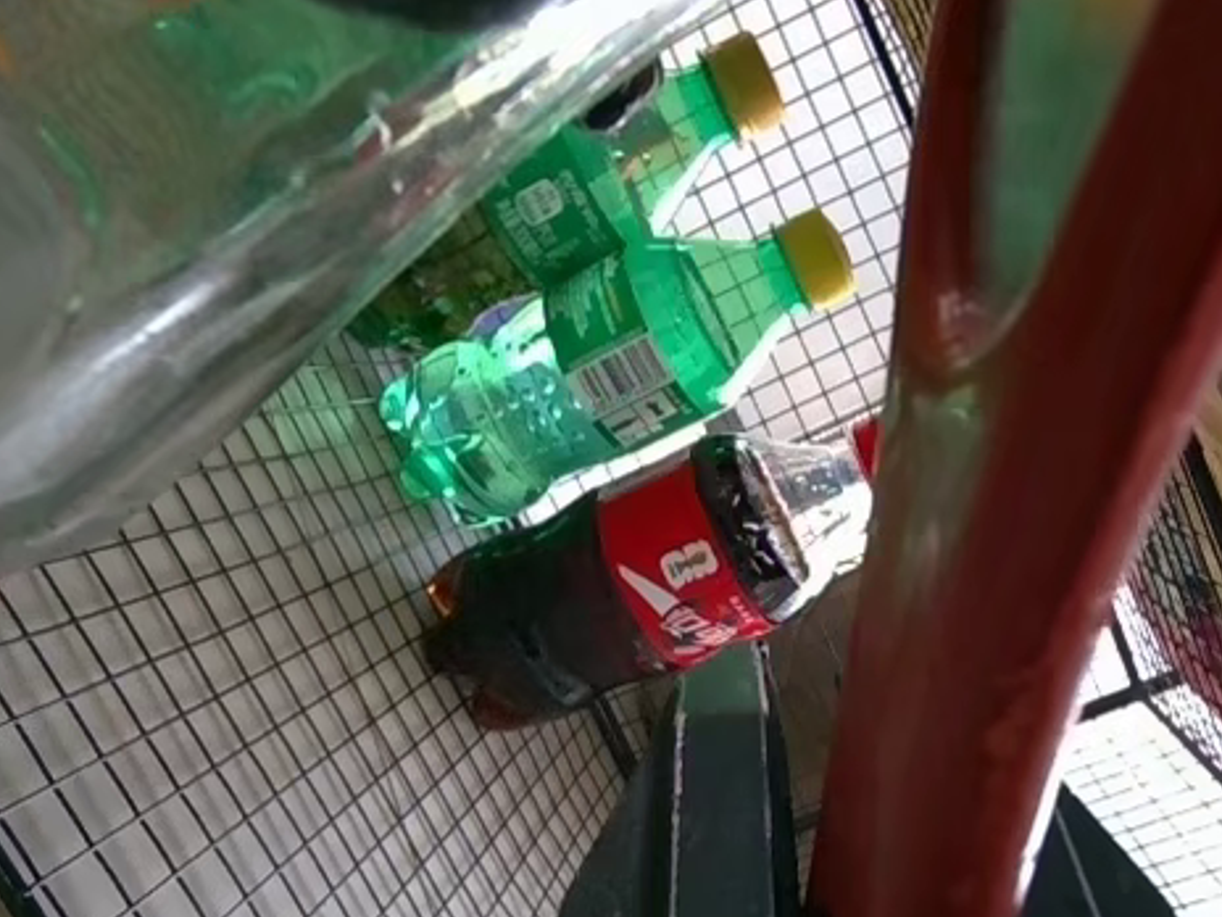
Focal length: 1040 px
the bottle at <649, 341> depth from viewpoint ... 0.30 meters.
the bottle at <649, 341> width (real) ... 0.06 meters.
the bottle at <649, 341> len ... 0.15 meters.
